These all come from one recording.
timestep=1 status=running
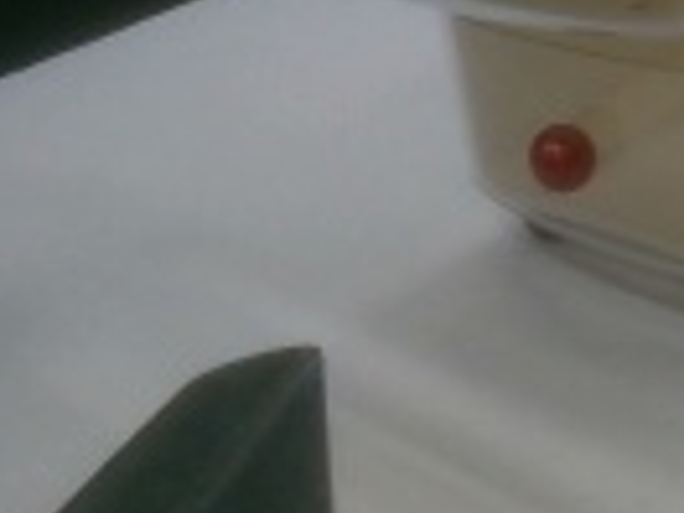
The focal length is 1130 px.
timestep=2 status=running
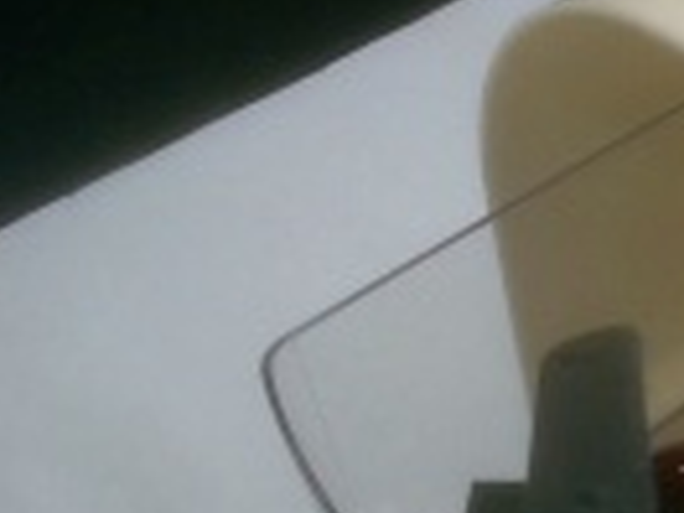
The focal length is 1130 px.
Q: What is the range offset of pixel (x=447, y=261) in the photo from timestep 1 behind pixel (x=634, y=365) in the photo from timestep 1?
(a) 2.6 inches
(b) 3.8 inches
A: a
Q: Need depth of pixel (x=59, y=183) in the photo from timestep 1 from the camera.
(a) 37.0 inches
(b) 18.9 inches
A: b
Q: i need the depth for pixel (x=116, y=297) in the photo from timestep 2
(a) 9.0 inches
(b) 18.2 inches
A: b
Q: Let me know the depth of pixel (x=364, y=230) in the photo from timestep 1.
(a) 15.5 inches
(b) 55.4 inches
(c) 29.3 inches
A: a
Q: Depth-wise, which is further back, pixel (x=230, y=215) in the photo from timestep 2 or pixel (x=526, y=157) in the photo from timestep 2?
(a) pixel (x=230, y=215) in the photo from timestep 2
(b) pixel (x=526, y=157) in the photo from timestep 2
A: a
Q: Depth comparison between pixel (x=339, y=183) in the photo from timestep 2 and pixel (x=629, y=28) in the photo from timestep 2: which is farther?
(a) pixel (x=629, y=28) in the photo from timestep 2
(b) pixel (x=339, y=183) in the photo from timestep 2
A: b
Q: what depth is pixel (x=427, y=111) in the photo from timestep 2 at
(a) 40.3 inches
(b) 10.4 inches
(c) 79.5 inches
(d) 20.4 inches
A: d
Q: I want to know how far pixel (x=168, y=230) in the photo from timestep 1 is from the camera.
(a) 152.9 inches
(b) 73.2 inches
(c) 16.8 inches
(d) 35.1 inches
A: c
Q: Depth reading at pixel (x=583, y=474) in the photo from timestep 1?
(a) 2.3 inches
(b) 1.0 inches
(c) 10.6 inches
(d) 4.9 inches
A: c
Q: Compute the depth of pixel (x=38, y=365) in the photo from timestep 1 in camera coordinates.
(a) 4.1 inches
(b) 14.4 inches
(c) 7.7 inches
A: b
